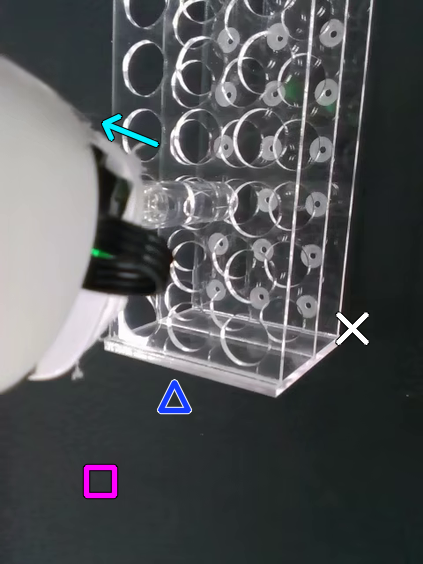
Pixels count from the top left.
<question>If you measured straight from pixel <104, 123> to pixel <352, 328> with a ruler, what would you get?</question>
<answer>Close to 17.4 cm.</answer>
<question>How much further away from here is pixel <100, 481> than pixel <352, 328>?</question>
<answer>Just about 9.6 cm.</answer>
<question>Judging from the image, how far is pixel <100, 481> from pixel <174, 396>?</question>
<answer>They're about 8.8 cm apart.</answer>
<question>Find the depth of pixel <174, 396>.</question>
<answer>30.3 cm or so.</answer>
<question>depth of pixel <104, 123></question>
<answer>It's about 30.1 cm away.</answer>
